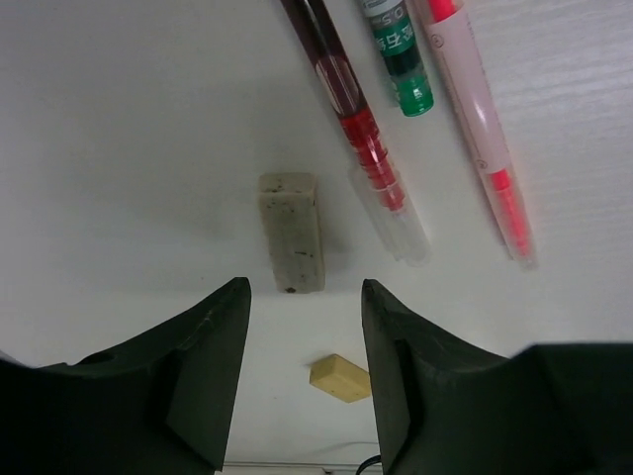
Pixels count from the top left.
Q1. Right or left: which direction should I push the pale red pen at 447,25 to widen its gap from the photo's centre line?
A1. right

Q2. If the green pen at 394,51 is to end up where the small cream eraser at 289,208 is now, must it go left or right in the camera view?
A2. left

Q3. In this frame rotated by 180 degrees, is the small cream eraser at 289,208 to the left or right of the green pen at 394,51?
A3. right

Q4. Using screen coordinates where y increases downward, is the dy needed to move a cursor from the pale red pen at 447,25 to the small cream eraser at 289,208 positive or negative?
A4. positive

